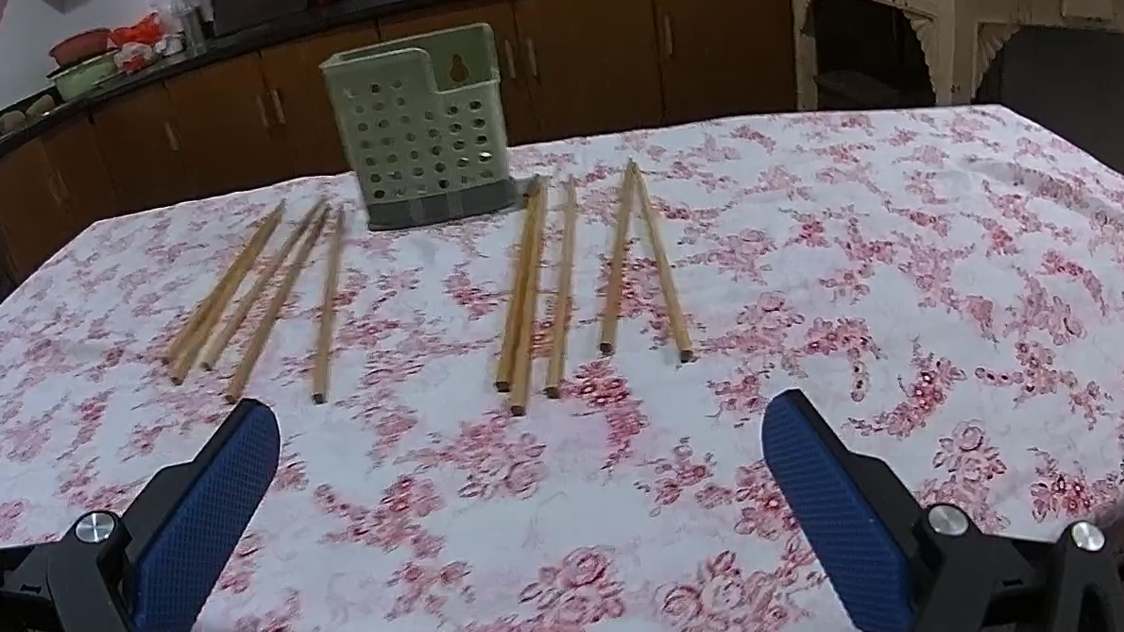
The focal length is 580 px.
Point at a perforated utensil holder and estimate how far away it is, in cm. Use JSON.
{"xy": [416, 103], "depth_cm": 42.8}
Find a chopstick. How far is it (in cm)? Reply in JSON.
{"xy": [332, 278], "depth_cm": 41.5}
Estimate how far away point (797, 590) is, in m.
0.161
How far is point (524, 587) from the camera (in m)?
0.186
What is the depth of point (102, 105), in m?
1.601
